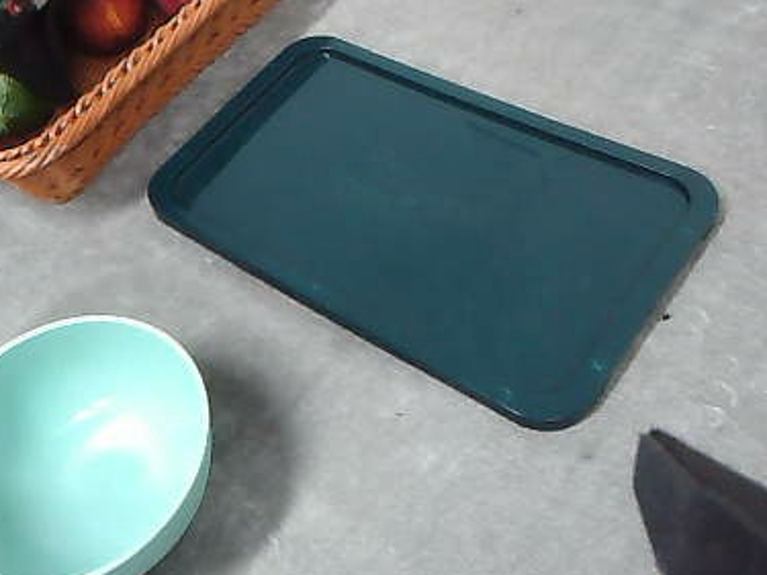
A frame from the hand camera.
Query: Would you need to slide right to line up with the basket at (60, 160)?
Result: No.
Query: Find: distance between gripper tips and the bowl at (78, 426).
Result: 0.319 m.
Query: What's the camera depth reading for the dark tray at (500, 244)?
Result: 0.453 m.
Query: Exercise: find the lateral displacement from the fingertips to the dark tray.
Result: Right 0.100 m.
Query: how far forward along the gripper's pointing direction is the basket relative to the finger tips
Result: 0.372 m.
